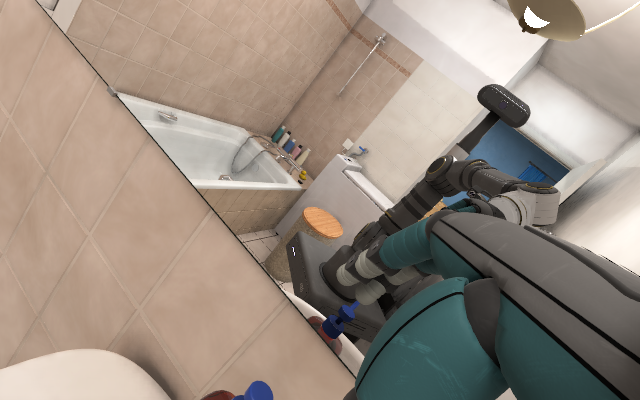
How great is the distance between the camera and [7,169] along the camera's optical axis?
63.1 cm

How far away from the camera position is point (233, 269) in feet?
1.412

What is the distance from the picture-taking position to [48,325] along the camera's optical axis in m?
0.587

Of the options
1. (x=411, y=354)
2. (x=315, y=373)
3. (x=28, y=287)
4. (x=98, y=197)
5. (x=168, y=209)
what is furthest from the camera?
(x=28, y=287)

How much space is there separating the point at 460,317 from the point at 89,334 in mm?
641

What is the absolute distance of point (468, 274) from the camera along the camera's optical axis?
8.2 centimetres

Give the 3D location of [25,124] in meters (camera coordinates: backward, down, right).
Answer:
(-0.606, -0.132, -0.514)

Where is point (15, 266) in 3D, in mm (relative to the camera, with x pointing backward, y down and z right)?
(-624, 120, -548)

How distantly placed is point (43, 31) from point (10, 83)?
0.410 feet

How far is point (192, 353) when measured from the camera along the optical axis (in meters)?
0.459

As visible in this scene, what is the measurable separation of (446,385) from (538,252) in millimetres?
33

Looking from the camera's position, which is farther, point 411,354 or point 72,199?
point 72,199

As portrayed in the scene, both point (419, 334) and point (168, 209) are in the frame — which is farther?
point (168, 209)

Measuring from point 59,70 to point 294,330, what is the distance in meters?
0.561

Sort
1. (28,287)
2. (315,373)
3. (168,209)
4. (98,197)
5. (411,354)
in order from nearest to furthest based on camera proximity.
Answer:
(411,354) → (315,373) → (168,209) → (98,197) → (28,287)

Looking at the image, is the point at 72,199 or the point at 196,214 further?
the point at 72,199

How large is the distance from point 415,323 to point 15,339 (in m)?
0.826

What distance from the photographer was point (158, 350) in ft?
1.588

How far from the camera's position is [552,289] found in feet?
0.198

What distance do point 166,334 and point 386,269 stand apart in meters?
0.436

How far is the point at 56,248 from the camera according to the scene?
57.5cm

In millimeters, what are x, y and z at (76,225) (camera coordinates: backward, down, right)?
(-553, 41, -388)

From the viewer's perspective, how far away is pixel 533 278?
0.065 metres
